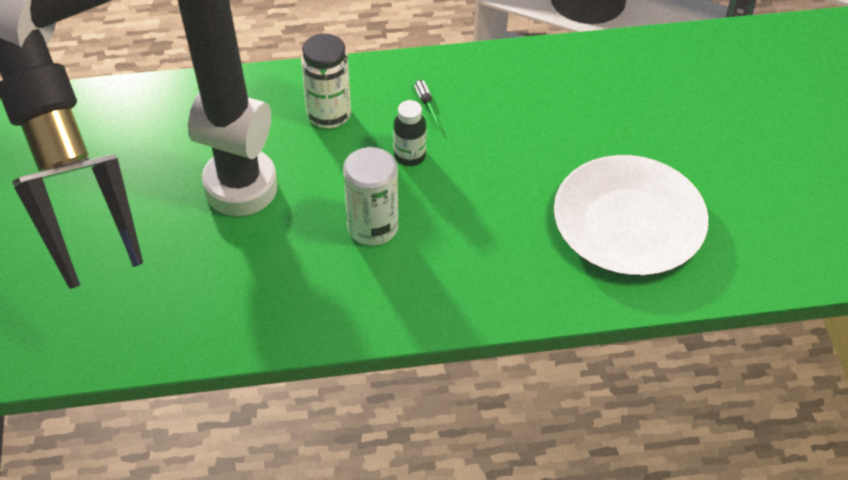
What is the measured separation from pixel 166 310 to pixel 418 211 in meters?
0.349

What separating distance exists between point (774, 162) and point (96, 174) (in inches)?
35.25

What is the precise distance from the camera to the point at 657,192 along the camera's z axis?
5.342 feet

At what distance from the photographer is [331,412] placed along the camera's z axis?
2.343m

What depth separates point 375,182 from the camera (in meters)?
1.485

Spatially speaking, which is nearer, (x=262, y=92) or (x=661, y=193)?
(x=661, y=193)

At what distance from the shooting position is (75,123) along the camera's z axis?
132.2 cm

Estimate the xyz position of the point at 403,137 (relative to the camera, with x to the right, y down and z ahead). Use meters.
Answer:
(-0.027, -0.135, 1.619)

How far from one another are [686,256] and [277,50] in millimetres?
1632

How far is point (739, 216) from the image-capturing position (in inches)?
63.53

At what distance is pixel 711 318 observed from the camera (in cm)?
151.5

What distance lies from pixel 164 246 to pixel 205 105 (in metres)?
0.209

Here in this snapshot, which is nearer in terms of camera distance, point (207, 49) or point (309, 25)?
point (207, 49)

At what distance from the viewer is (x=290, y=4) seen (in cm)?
304.9

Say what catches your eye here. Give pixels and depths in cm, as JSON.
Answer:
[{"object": "screwdriver", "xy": [425, 97], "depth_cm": 172.3}, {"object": "jar", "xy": [326, 80], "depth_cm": 162.5}]

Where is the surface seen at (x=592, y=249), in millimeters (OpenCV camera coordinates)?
(215, 12, 1565)

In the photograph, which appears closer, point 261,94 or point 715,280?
point 715,280

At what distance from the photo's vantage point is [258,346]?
148.5cm
